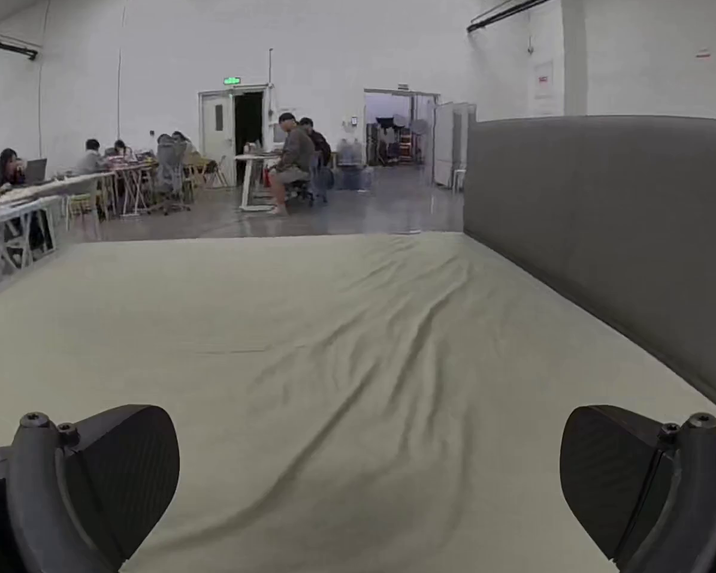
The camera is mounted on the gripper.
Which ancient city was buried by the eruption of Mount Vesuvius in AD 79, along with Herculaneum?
Pompeii was buried by that eruption along with Herculaneum.
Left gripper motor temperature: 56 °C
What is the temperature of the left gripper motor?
The left gripper motor is at 56 °C.
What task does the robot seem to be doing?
It seems to be making a bed by straightening the sheet.
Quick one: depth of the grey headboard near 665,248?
~0.50 m
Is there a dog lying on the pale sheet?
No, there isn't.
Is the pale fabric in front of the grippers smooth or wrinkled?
Wrinkled.
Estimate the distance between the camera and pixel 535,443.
~0.43 m
